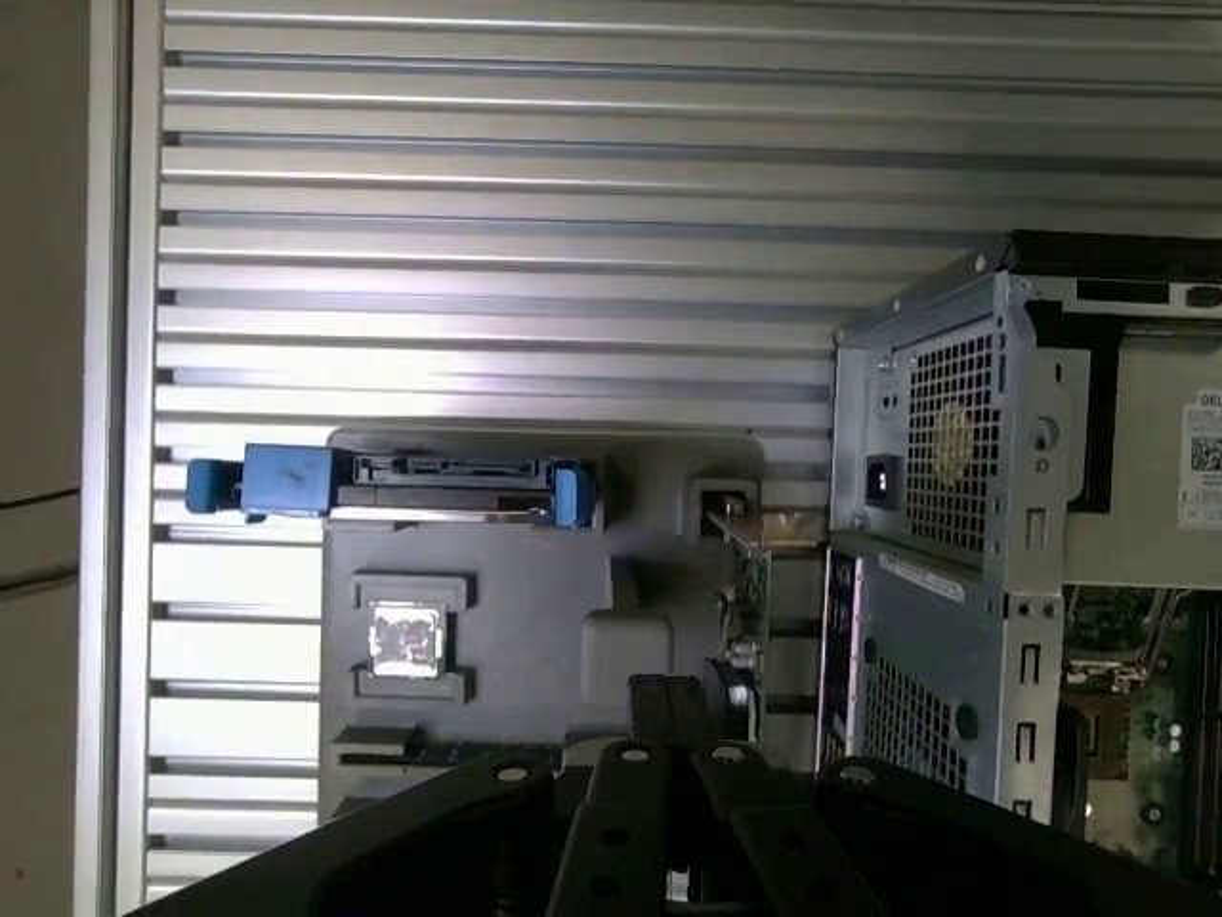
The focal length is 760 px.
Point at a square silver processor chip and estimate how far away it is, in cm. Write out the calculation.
Pixel: (405, 631)
Opposite edges: (406, 602), (406, 677)
Size in the image = 677 − 602 = 75 px
True size ≈ 3.6 cm
Depth = focal length × true size / size in the image = 760 × 3.6 / 75 = 36.5 cm
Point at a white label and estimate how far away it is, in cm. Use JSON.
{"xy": [1194, 472], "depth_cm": 22.4}
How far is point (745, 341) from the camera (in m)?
0.38
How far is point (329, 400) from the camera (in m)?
0.38
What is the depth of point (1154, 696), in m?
0.37
